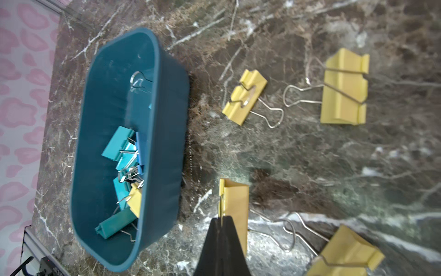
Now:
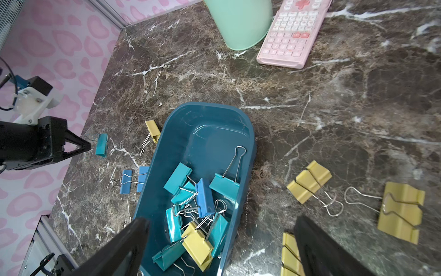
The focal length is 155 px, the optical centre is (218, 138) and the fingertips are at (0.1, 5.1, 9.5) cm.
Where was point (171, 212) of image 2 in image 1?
[117, 180]
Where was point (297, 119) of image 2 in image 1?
[227, 32]
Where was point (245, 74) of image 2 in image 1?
[172, 6]
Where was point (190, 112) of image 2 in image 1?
[113, 63]
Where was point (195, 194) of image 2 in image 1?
[136, 153]
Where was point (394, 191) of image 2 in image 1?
[331, 63]
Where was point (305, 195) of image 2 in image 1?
[241, 114]
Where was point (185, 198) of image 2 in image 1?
[129, 161]
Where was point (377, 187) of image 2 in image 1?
[317, 75]
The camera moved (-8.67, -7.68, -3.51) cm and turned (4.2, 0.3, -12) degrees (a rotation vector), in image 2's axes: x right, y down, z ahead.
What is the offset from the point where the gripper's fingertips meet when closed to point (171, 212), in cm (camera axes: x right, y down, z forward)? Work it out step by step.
Same point in image 1: (117, 180)
Lens distortion: small
Corrected for the turn = (117, 180) rotated by (-4.2, -0.3, 12) degrees = (106, 170)
Shift in x = 106 - 171 = -65 px
Pixels from centre = 106 - 218 = -112 px
Depth = (focal length × move right - pixels from centre × move ahead) / shift = (155 × (-8.67) - (-112) × (-3.51)) / (-65) = (-1343.85 - 393.12) / (-65) = -1736.97 / (-65) = 26.7 cm
Right of the camera ≈ -8.1 cm
Down from the camera ≈ 11.9 cm
Offset = (right, down, depth) - fingertips = (-8.1, 11.9, 26.7) - (0.1, 5.1, 9.5) = (-8.2, 6.8, 17.2) cm
Would closing now pinch that exact spot? no
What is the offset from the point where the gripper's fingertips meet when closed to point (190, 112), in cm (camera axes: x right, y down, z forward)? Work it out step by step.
Same point in image 1: (113, 63)
Lens distortion: small
Corrected for the turn = (113, 63) rotated by (-4.2, -0.3, 12) degrees = (132, 57)
Shift in x = 132 - 190 = -58 px
Pixels from centre = 132 - 218 = -86 px
Depth = (focal length × move right - pixels from centre × move ahead) / shift = (155 × (-8.67) - (-86) × (-3.51)) / (-58) = (-1343.85 - 301.86) / (-58) = -1645.71 / (-58) = 28.4 cm
Right of the camera ≈ -5.3 cm
Down from the camera ≈ -4.4 cm
Offset = (right, down, depth) - fingertips = (-5.3, -4.4, 28.4) - (0.1, 5.1, 9.5) = (-5.4, -9.5, 18.9) cm
Would closing now pinch that exact spot? no
